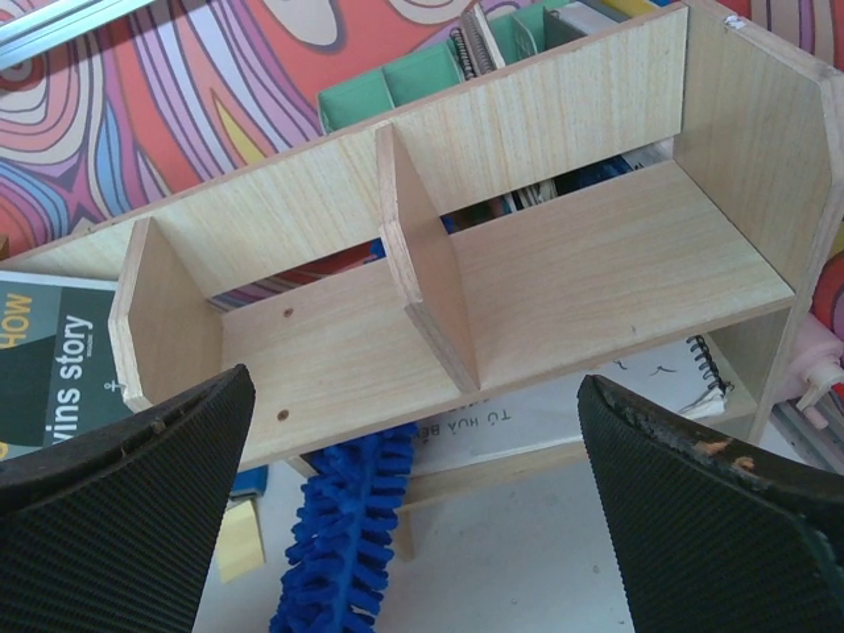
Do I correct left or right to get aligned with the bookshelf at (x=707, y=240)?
Right
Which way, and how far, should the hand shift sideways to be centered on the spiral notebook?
Right by 19.3 centimetres
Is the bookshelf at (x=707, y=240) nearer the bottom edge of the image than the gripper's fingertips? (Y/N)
N
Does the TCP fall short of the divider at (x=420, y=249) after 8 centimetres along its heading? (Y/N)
Y
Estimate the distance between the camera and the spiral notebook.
39.2 centimetres
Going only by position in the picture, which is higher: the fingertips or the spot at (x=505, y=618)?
The fingertips
